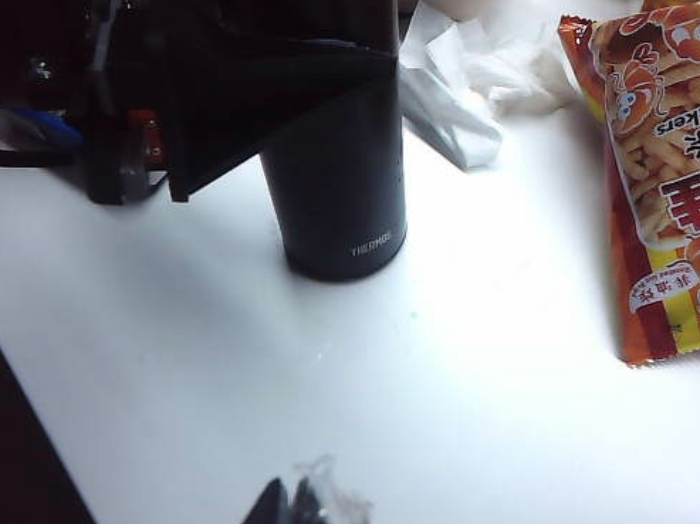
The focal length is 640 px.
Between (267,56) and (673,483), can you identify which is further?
(673,483)

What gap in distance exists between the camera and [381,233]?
0.956ft

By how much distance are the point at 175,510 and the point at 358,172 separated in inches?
6.17

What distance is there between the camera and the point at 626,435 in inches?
10.63

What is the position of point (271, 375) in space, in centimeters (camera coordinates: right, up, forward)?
(-3.6, -5.2, 29.9)

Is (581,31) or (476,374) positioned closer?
(476,374)

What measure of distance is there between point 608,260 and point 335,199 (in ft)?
0.47

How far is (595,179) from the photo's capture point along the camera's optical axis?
1.122 ft

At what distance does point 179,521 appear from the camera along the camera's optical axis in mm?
268

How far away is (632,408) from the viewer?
27.6 cm

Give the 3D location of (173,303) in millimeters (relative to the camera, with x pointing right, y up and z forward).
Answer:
(-88, -20, 325)

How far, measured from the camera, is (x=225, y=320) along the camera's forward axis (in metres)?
0.32

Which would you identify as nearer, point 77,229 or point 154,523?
point 154,523

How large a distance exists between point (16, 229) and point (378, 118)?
0.769ft

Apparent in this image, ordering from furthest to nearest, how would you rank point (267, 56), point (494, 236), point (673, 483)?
point (494, 236), point (673, 483), point (267, 56)

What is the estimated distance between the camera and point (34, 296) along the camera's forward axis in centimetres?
33.5

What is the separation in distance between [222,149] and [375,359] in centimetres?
13.7

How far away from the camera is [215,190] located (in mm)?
363

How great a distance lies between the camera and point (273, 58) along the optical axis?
0.614ft

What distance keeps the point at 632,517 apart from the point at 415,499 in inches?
3.26

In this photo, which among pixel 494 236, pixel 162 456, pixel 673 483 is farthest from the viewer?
pixel 494 236

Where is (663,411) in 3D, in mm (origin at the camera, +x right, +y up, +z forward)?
(131, -62, 274)

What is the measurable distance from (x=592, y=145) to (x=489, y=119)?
59 mm
